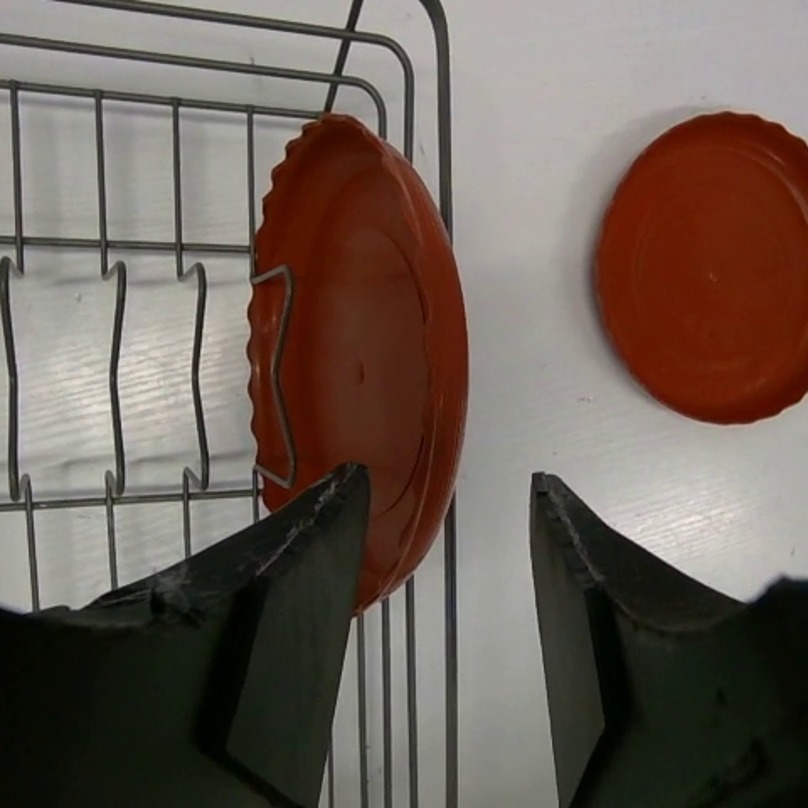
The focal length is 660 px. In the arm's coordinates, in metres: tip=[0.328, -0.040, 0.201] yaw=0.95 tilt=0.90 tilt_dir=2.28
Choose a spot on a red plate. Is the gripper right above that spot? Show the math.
Red plate: at (728, 268)
Spot straight below the gripper: (412, 467)
Error right in the image ≈ 0.218 m
Error up in the image ≈ 0.096 m
Image right, in the arm's axes = (cos(yaw), sin(yaw)) = (cos(0.95), sin(0.95)) = (0.582, 0.813)
Image up, in the arm's axes = (-sin(yaw), cos(yaw)) = (-0.813, 0.582)
Move = error right × image right + error up × image up = 0.218 × (0.582, 0.813) + 0.096 × (-0.813, 0.582) = (0.049, 0.233) m
Goal = tip + move = (0.328, -0.040) + (0.049, 0.233) = (0.377, 0.193) m
Length of the move = √(0.049² + 0.233²) = 0.238 m
Lined up (within 0.02 m)? 0.238 ≥ 0.02, so no
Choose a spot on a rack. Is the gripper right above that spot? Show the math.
Rack: at (196, 489)
Spot straight below the gripper: (412, 467)
Error right in the image ≈ -0.072 m
Error up in the image ≈ -0.025 m
Image right, in the arm's axes = (cos(yaw), sin(yaw)) = (cos(0.95), sin(0.95)) = (0.582, 0.813)
Image up, in the arm's axes = (-sin(yaw), cos(yaw)) = (-0.813, 0.582)
Move = error right × image right + error up × image up = -0.072 × (0.582, 0.813) + (-0.025) × (-0.813, 0.582) = (-0.022, -0.073) m
Goal = tip + move = (0.328, -0.040) + (-0.022, -0.073) = (0.306, -0.113) m
Length of the move = √((-0.022)² + (-0.073)²) = 0.076 m
Lined up (within 0.02 m)? 0.076 ≥ 0.02, so no
